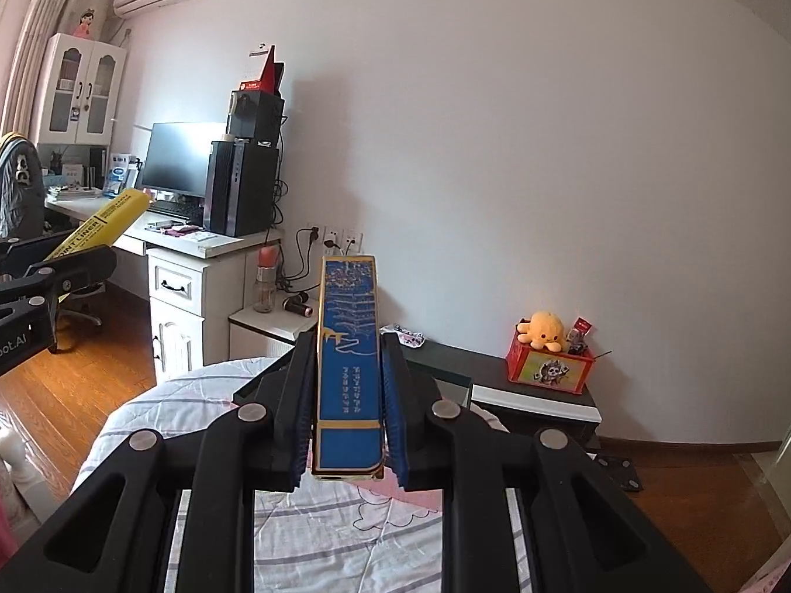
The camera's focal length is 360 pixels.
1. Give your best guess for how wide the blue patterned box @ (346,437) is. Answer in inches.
My estimate is 0.7 inches.
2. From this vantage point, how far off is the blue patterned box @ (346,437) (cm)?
That's 8.1 centimeters.
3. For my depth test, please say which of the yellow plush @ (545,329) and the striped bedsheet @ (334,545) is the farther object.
The yellow plush is further away.
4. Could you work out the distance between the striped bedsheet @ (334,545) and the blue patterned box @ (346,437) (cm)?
I get 29.8 centimeters.
